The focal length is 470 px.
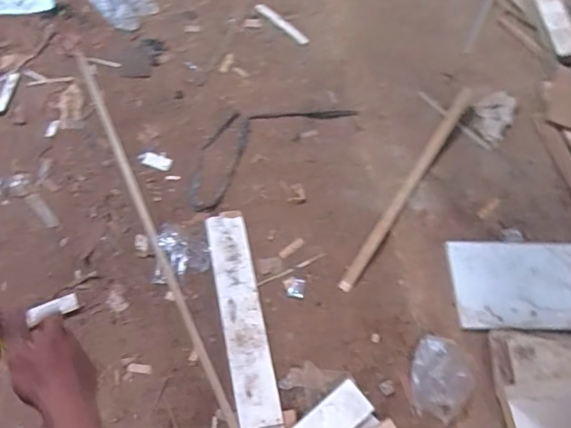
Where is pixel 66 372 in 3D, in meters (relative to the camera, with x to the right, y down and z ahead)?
(-0.238, 0.171, 0.476)

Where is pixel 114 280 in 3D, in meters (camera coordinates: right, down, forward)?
(-0.545, 0.212, 1.434)

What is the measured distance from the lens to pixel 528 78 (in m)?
1.94

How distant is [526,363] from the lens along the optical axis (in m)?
1.38

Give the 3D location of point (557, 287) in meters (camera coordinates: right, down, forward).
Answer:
(0.863, 0.237, 1.548)

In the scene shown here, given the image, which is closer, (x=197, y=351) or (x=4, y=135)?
(x=197, y=351)

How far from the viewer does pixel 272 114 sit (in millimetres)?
1817

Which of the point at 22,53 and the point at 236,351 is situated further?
the point at 22,53

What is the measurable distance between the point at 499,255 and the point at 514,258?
4.4 cm

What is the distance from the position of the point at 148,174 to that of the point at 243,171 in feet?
1.11

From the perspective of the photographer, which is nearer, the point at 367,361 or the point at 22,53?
the point at 367,361

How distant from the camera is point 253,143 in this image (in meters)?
1.73

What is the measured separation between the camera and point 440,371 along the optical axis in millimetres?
1387

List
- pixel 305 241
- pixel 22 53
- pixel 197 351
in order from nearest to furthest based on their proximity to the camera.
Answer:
1. pixel 197 351
2. pixel 305 241
3. pixel 22 53

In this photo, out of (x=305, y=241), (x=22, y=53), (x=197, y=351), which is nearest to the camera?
(x=197, y=351)

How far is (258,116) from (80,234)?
784 millimetres

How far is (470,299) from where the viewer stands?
1.49m

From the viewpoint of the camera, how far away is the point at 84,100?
173.2 cm

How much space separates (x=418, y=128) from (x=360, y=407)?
1.02m

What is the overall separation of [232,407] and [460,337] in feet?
2.37

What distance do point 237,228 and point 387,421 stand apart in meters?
0.75

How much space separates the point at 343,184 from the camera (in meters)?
1.70

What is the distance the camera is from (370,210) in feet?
5.39
